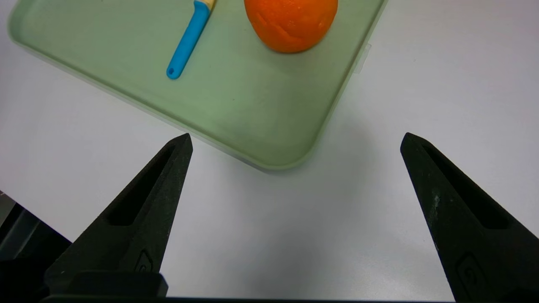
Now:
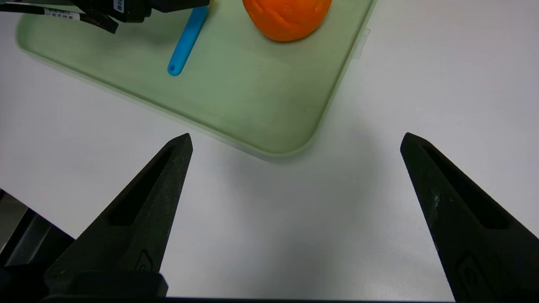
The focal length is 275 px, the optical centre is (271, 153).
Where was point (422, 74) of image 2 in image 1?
[420, 93]
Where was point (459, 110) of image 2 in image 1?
[454, 131]
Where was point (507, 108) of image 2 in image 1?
[499, 132]
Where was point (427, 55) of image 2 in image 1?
[426, 74]
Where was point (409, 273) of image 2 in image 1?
[398, 288]
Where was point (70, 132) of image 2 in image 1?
[64, 130]
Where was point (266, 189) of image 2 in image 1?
[262, 200]
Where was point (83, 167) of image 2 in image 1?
[77, 168]
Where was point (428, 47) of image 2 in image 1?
[428, 67]
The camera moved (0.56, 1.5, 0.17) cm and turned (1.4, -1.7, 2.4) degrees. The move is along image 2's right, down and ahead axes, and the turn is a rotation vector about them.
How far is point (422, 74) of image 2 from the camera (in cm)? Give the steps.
Match in image 1: (420, 93)
Lens distortion: small
With the camera's turn undone = (420, 93) rotated by (-1.4, 1.7, -2.4) degrees = (427, 93)
Shift in y = 93 − 74 = 19 px
Pixels from centre = 93 − 153 = -60 px
Depth = (focal length × move down − pixels from centre × move ahead) / shift = (275 × 1.5 − (-60) × 0.17) / 19 = (412.5 − (-10.2)) / 19 = 422.7 / 19 = 22.2 cm
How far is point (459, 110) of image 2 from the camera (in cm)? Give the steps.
Match in image 1: (454, 131)
Lens distortion: small
With the camera's turn undone = (454, 131) rotated by (-1.4, 1.7, -2.4) degrees = (465, 129)
Shift in y = 129 − 110 = 19 px
Pixels from centre = 129 − 153 = -24 px
Depth = (focal length × move down − pixels from centre × move ahead) / shift = (275 × 1.5 − (-24) × 0.17) / 19 = (412.5 − (-4.08)) / 19 = 416.58 / 19 = 21.9 cm
